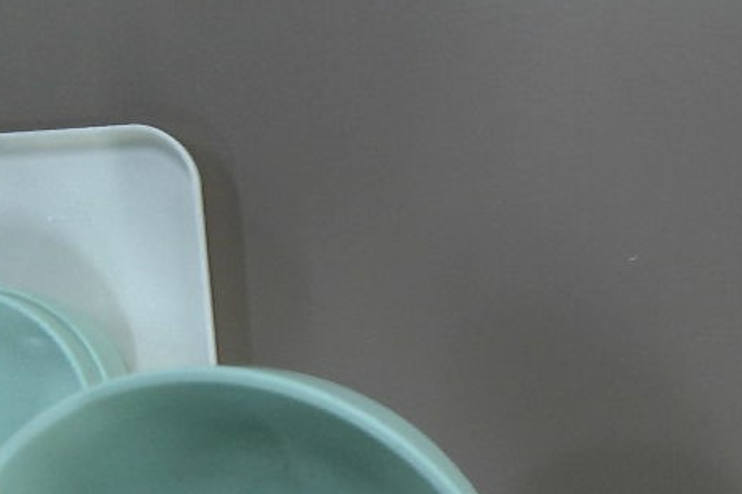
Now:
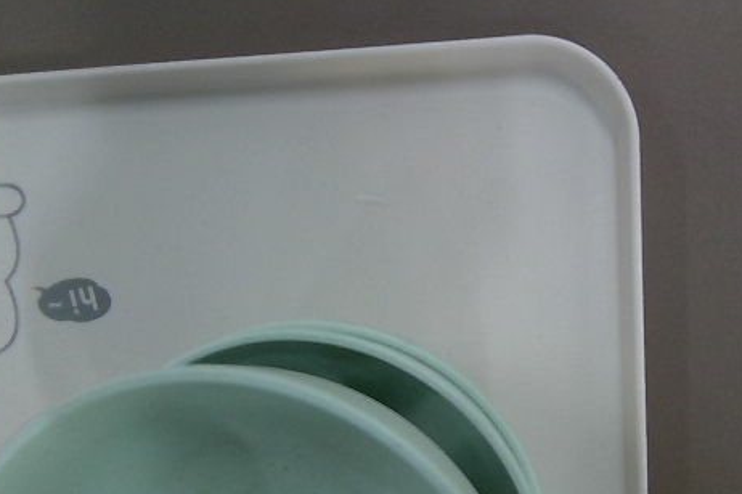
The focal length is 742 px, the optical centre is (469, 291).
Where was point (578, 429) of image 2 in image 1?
[188, 359]
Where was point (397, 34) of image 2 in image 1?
[72, 120]
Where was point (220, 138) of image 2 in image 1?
out of view
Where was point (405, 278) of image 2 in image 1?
[82, 266]
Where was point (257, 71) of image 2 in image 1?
out of view
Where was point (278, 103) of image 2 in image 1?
[4, 161]
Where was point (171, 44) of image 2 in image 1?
out of view
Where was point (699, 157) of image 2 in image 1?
[248, 194]
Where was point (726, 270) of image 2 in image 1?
[268, 261]
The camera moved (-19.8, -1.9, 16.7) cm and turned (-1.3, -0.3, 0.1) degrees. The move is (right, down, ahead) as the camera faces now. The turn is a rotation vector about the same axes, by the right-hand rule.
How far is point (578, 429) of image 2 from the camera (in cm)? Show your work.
Same point in image 1: (188, 359)
Lens distortion: small
Without the rotation = (188, 359) rotated by (1.3, 0.3, -0.1) degrees = (193, 342)
Shift in x = 193 − 578 = -385 px
Pixels from centre = 193 − 469 = -276 px
Depth = (focal length × move right − pixels from centre × move ahead) ÷ shift = (742 × (-19.8) − (-276) × 16.7) ÷ (-385) = (-14691.6 − (-4609.2)) ÷ (-385) = -10082.4 ÷ (-385) = 26.2 cm
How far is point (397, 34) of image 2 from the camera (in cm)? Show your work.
Same point in image 1: (72, 120)
Lens distortion: small
Without the rotation = (72, 120) rotated by (1.3, 0.3, -0.1) degrees = (75, 103)
Shift in x = 75 − 397 = -322 px
Pixels from centre = 75 − 469 = -394 px
Depth = (focal length × move right − pixels from centre × move ahead) ÷ shift = (742 × (-19.8) − (-394) × 16.7) ÷ (-322) = (-14691.6 − (-6579.8)) ÷ (-322) = -8111.8 ÷ (-322) = 25.2 cm
